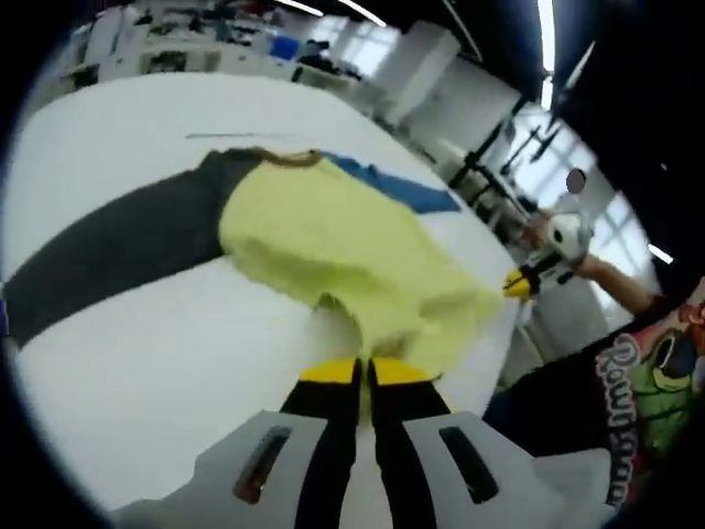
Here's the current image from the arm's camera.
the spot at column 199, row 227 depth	18.8cm
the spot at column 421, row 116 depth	403.9cm
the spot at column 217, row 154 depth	25.4cm
